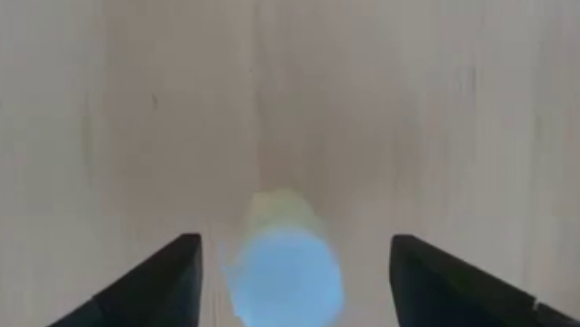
Input: Is pixel column 141, row 185 in excess of 80 millimetres from the lens?
Output: Yes
Input: Is pixel column 313, row 127 in excess of 200 millimetres from the lens?
Output: No
Input: Is pixel column 116, row 19 in excess of 100 millimetres from the lens?
Output: Yes
Input: Is pixel column 577, row 61 in excess of 400 millimetres from the lens?
Output: No
Input: Is pixel column 440, row 285 in excess of 200 millimetres from the lens?
Output: No
